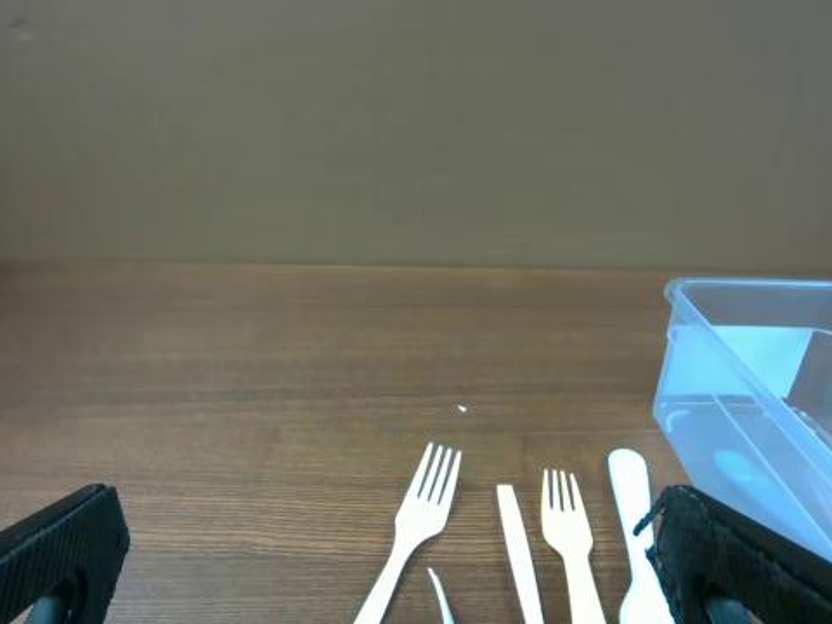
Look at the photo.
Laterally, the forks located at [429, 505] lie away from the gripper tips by 20 mm to the right.
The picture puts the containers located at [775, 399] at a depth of 260 mm.
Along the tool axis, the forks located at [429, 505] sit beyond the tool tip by 171 mm.
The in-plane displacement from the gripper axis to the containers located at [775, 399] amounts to 178 mm to the right and 78 mm down.
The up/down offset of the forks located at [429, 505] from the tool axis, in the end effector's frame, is 169 mm down.
